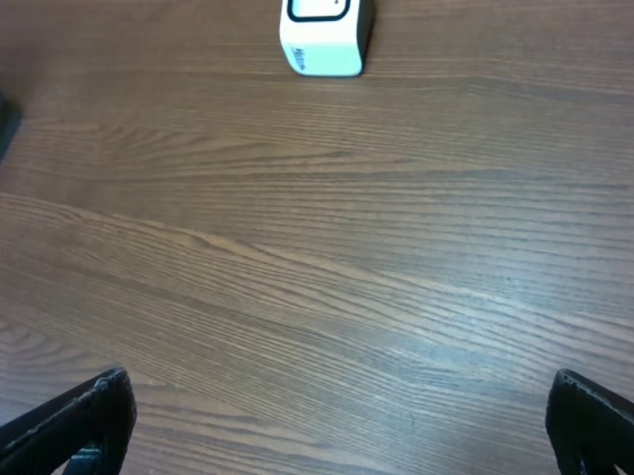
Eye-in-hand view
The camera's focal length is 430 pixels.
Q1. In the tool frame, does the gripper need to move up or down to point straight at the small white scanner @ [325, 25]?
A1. up

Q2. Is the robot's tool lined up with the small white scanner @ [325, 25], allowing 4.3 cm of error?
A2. no

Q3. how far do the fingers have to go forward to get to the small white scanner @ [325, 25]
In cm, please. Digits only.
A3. 42.3

